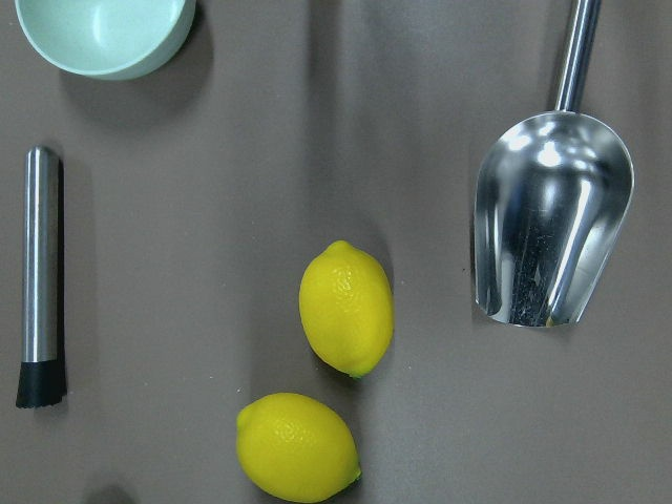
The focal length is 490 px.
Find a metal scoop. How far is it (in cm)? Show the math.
Location: (557, 179)
Opposite edges: (497, 140), (631, 192)
Span in the image = sqrt((631 - 497)**2 + (192 - 140)**2) = 144 px
True span ~ 9.1 cm
Depth = focal length * true span / span in the image = 490 * 9.1 / 144 = 31.0 cm
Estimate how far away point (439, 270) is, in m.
0.364
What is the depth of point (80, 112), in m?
0.406
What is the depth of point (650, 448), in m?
0.342
